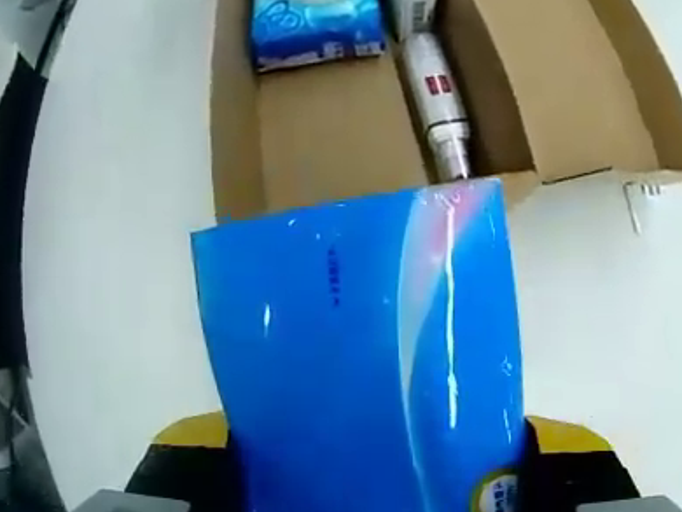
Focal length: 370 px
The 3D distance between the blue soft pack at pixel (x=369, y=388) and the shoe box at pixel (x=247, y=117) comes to 8.2 in.
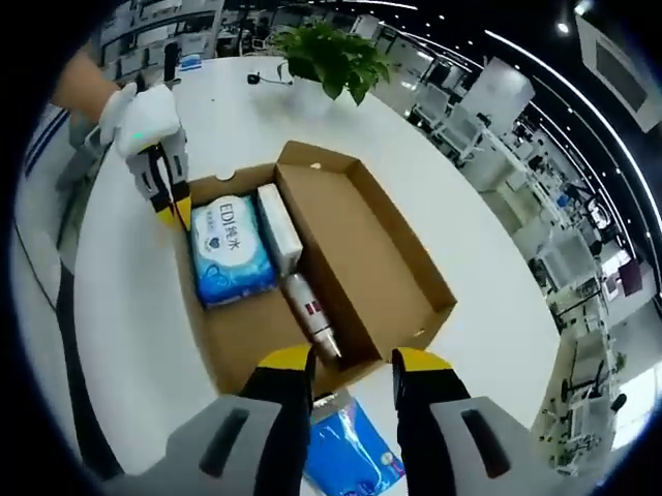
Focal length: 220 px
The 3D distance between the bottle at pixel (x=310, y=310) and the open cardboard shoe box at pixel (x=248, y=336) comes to 3.5 in.
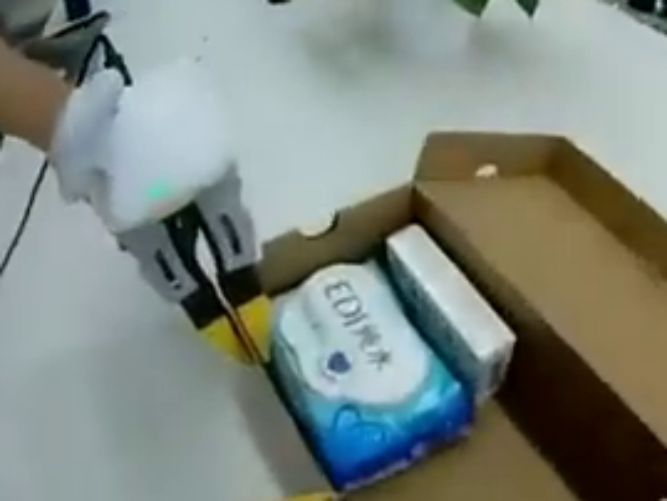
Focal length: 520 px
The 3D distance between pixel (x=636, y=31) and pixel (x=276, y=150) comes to 30.3 in.
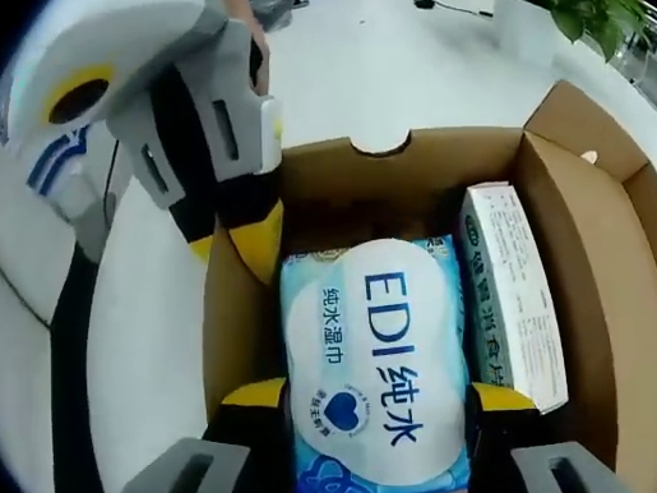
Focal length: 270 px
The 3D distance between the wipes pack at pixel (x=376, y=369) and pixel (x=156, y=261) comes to 9.3 in.
